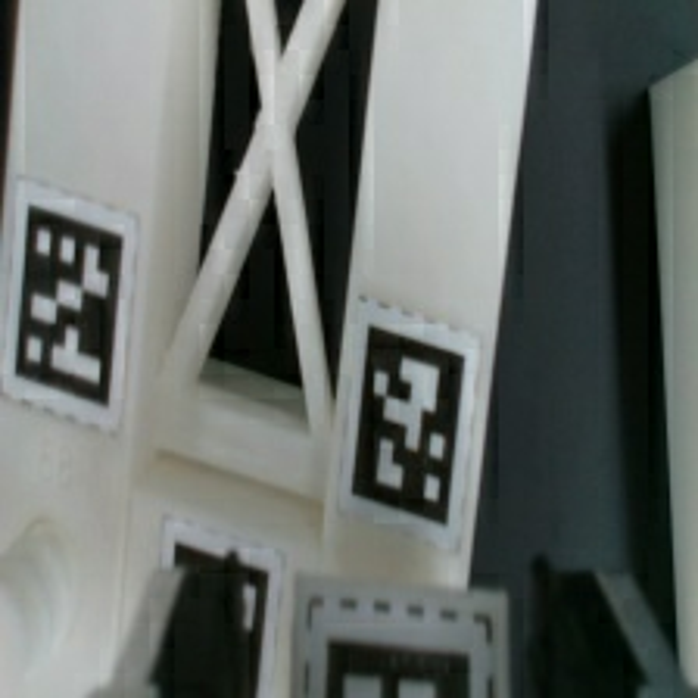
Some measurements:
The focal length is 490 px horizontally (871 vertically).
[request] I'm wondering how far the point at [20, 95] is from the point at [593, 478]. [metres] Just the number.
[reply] 0.200
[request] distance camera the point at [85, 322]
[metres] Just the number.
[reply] 0.094
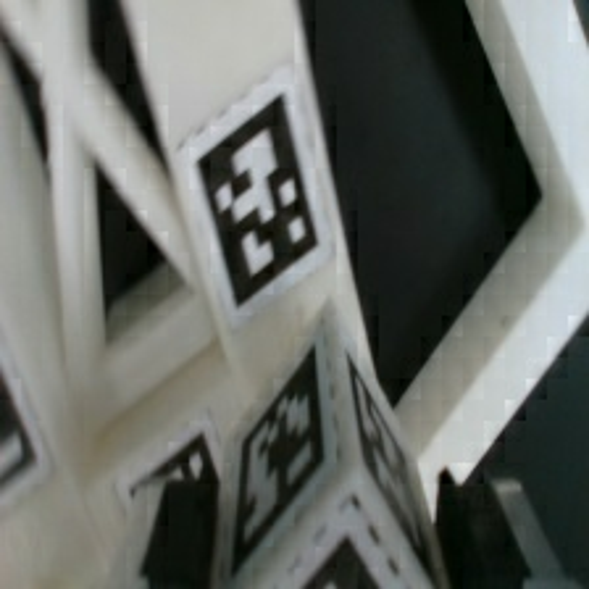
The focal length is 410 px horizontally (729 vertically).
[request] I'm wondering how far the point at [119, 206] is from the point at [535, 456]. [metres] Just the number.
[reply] 0.221
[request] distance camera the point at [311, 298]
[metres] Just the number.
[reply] 0.113
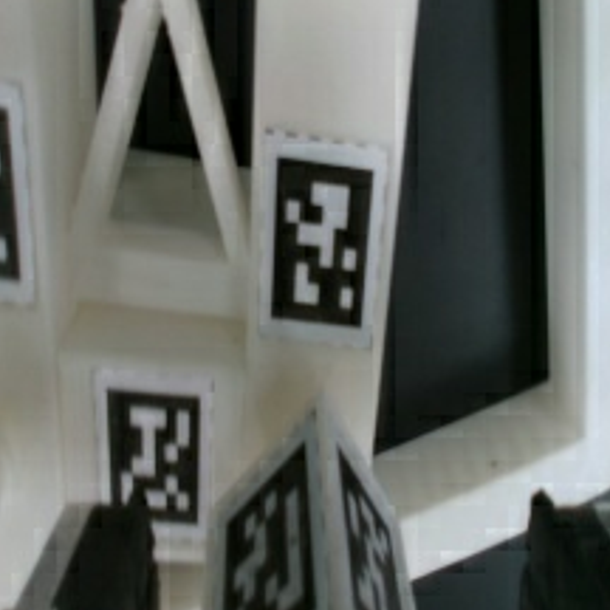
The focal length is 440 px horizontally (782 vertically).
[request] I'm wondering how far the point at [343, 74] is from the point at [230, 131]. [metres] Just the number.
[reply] 0.101
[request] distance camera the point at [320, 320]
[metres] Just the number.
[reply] 0.103
